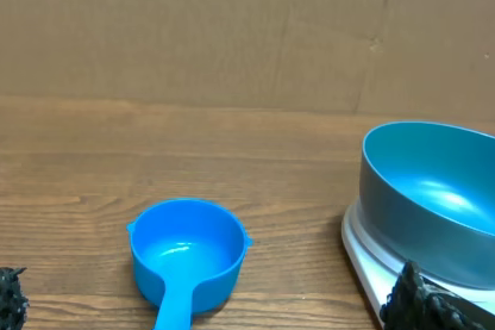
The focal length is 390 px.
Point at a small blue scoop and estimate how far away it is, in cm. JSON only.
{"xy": [189, 240], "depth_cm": 32.8}
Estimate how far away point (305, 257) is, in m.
0.346
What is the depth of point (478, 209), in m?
0.355
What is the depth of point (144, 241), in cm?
29.8
